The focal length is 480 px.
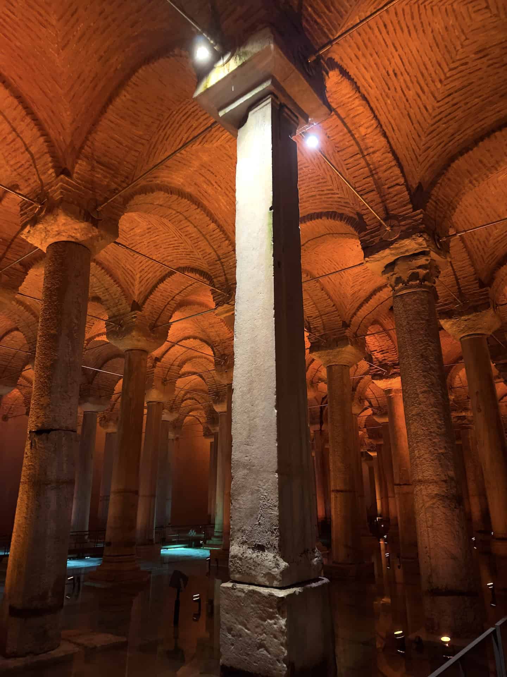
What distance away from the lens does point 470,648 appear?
8.13 feet

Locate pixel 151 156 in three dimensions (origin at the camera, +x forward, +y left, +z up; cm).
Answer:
(700, 149, 265)

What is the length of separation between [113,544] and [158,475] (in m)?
9.36

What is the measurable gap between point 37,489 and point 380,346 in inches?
412

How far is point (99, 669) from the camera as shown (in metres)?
4.37

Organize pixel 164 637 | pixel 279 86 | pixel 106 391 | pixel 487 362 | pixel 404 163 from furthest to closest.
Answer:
pixel 106 391 → pixel 487 362 → pixel 404 163 → pixel 164 637 → pixel 279 86

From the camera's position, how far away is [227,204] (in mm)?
8625

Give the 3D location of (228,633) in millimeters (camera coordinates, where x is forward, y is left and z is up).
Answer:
(2674, 140, -1639)

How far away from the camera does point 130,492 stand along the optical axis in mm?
9180

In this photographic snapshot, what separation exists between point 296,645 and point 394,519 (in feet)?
55.8

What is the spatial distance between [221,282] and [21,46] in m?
4.88

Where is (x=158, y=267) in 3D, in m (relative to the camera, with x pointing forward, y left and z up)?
(10.47, 2.07, 1.54)

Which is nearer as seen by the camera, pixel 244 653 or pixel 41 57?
pixel 244 653

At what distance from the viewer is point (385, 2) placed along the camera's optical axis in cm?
539

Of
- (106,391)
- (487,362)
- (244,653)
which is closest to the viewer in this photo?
(244,653)

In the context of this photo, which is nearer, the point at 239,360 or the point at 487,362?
the point at 239,360

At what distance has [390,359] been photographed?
43.3ft

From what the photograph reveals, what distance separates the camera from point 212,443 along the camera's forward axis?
2023 centimetres

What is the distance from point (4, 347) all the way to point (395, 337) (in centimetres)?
1075

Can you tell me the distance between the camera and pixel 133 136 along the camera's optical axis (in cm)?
650

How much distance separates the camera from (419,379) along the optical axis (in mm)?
5855

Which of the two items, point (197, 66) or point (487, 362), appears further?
point (487, 362)

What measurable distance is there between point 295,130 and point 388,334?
32.5ft
